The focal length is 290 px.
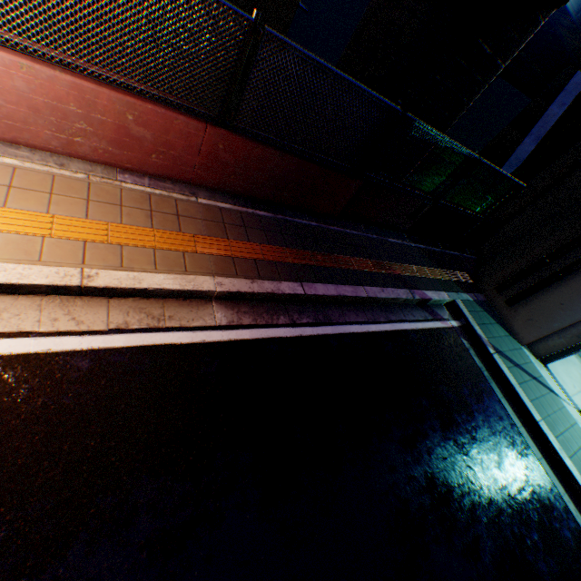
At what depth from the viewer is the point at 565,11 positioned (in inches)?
606

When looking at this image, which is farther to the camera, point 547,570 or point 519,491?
point 519,491

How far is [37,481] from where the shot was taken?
2.13 m

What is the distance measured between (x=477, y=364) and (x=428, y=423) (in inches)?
98.1

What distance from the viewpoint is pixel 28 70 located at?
2920 millimetres

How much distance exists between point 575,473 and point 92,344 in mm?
7758

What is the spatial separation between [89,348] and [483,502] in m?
5.31

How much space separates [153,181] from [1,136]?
160 centimetres

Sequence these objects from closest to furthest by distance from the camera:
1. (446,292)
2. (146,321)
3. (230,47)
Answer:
(146,321) < (446,292) < (230,47)

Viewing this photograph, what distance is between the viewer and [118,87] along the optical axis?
320 centimetres

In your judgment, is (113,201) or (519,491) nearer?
(113,201)

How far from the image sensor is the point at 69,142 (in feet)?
11.6

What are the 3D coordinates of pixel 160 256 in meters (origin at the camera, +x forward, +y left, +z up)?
(3.54, 1.59, 0.41)

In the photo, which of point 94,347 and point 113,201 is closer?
point 94,347

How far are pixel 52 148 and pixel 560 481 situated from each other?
9299 millimetres

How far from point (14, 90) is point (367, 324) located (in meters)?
5.37

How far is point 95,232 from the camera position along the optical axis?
3.28 metres

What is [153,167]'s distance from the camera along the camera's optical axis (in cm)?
412

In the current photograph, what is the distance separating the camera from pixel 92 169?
3781mm

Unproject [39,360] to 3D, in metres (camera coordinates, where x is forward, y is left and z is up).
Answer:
(2.54, 2.20, -0.62)

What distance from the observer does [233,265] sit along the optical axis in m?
4.04

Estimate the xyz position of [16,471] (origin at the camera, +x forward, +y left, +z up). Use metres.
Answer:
(2.11, 1.99, -1.31)

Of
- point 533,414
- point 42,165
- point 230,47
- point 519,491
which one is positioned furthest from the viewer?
point 230,47
